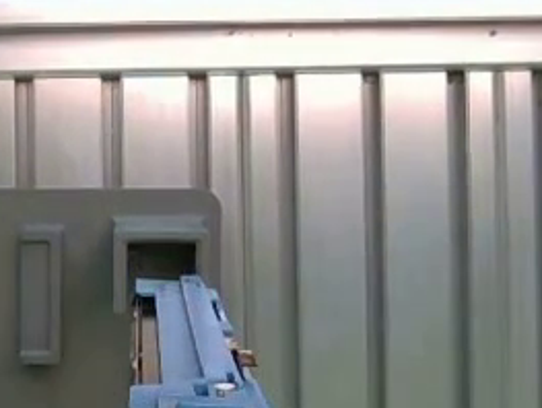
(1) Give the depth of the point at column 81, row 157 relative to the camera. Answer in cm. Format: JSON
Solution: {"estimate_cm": 36.1}
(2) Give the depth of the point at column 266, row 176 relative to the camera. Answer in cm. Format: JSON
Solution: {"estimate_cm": 37.6}
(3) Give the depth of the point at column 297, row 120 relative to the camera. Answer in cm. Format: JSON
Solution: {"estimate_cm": 37.7}
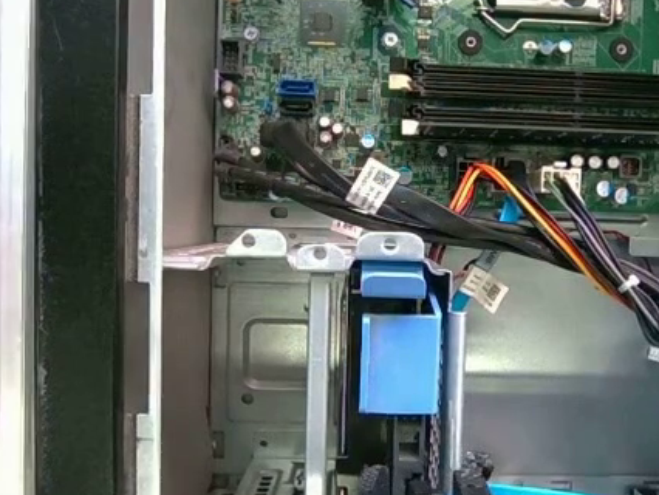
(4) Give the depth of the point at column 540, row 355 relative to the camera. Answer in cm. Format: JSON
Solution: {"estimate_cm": 31.5}
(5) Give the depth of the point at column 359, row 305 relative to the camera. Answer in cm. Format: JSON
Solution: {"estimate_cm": 16.2}
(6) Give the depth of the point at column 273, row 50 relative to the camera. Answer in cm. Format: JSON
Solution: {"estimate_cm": 29.7}
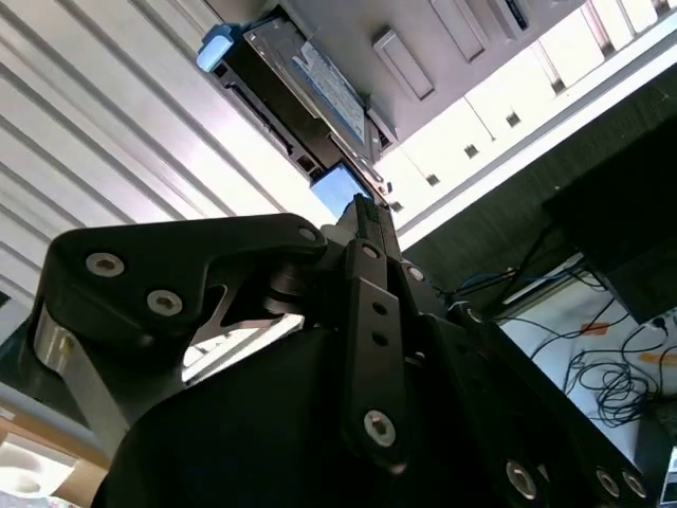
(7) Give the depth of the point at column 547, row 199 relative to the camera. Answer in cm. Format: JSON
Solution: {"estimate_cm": 124.7}
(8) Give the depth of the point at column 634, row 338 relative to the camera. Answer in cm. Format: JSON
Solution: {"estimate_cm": 137.1}
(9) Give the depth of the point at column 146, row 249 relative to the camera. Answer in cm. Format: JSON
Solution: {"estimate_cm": 8.3}
